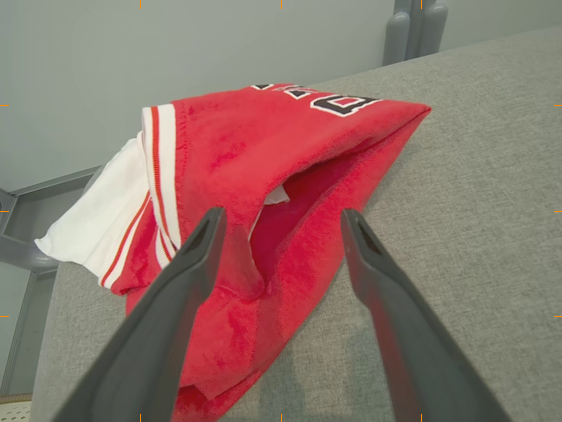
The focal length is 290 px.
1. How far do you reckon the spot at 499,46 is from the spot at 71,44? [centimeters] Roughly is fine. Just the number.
58
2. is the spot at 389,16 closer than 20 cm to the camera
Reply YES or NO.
NO
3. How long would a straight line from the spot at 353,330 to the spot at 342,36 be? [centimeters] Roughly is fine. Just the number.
50
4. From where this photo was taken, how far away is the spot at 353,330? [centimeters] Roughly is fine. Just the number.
15
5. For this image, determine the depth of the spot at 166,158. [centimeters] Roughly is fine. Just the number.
14
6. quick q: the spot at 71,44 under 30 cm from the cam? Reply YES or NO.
NO
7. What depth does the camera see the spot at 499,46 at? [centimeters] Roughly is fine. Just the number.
23
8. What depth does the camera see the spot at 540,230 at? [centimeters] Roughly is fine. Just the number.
15
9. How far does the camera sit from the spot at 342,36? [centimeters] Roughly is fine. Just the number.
49
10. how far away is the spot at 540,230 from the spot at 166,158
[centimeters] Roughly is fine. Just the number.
20
